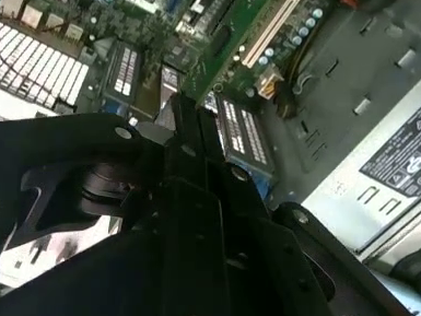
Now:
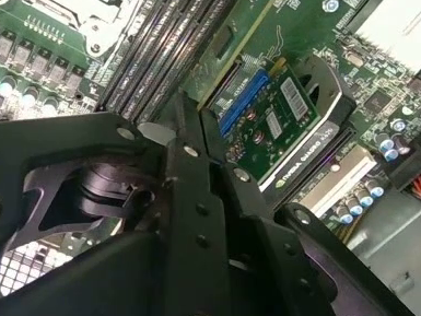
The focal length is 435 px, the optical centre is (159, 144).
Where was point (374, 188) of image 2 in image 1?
[315, 10]
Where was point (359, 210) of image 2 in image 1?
[305, 31]
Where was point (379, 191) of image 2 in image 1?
[319, 13]
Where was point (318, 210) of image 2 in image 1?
[273, 28]
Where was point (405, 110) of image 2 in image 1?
out of view
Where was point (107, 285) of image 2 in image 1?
on the gripper
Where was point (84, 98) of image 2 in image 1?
out of view
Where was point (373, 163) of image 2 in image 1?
out of view
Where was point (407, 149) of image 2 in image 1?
out of view
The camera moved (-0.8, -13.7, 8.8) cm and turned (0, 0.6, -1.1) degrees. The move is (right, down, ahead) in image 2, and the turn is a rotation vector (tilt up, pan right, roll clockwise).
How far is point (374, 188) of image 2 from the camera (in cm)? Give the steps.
Same point in image 1: (315, 10)
Lens distortion: small
Without the rotation = (315, 10) rotated by (0, -0.6, 1.1) degrees = (312, 13)
Parallax in y = 13 - 188 = -175 px
Pixels from centre = 13 - 144 = -131 px
Depth = (focal length * move down - pixels from centre * move ahead) / parallax = (435 * (-13.7) - (-131) * 8.8) / (-175) = (-5959.5 - (-1152.8)) / (-175) = -4806.7 / (-175) = 27.5 cm
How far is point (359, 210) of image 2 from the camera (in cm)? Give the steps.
Same point in image 1: (305, 31)
Lens distortion: small
Without the rotation = (305, 31) rotated by (0, -0.6, 1.1) degrees = (302, 34)
Parallax in y = 34 - 210 = -176 px
Pixels from centre = 34 - 144 = -110 px
Depth = (focal length * move down - pixels from centre * move ahead) / parallax = (435 * (-13.7) - (-110) * 8.8) / (-176) = (-5959.5 - (-968)) / (-176) = -4991.5 / (-176) = 28.4 cm
